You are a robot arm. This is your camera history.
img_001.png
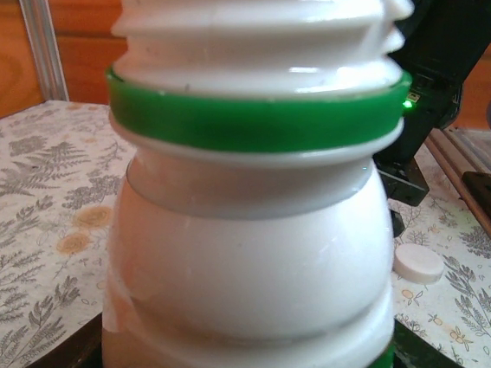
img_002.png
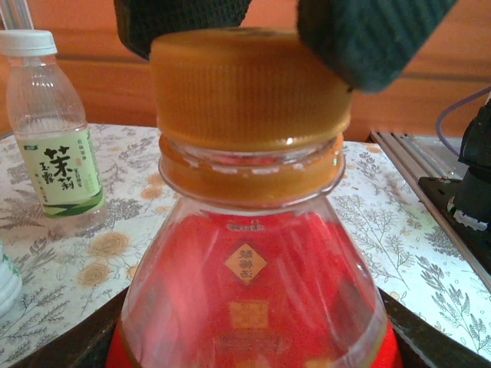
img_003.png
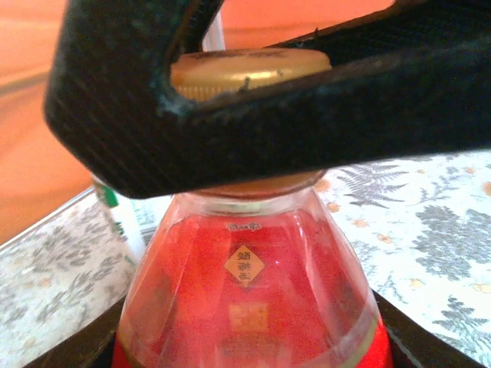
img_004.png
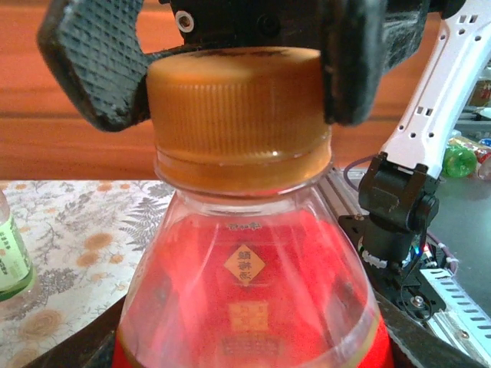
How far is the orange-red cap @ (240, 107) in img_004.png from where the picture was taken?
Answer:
5.6 cm
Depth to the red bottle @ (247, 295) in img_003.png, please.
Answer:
6.4 cm
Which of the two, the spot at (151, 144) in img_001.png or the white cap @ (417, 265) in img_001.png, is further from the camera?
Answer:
the white cap @ (417, 265) in img_001.png
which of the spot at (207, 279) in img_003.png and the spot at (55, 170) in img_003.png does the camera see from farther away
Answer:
the spot at (55, 170) in img_003.png
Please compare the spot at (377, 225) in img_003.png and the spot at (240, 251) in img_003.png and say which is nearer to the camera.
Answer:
the spot at (240, 251) in img_003.png
